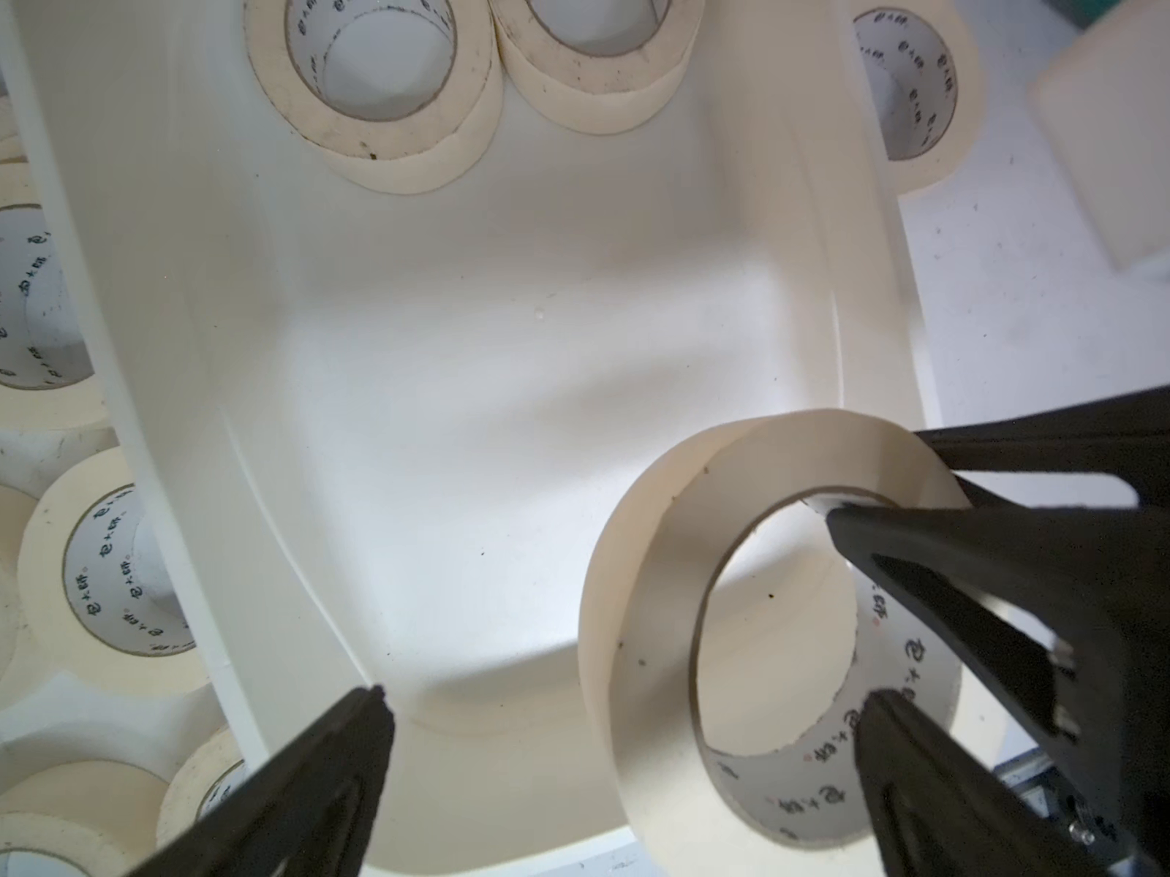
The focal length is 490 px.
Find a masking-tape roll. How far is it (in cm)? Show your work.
Location: (103, 610)
Opposite edges: (54, 482), (135, 694)
Size in pixels = √((135 − 54)² + (694 − 482)²) = 227 px
Physical size ≈ 10.2 cm
Distance = focal length × physical size ÷ size in pixels = 490 × 10.2 ÷ 227 = 22.0 cm
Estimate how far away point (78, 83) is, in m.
0.20
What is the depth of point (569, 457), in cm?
29.2
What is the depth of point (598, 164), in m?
0.29
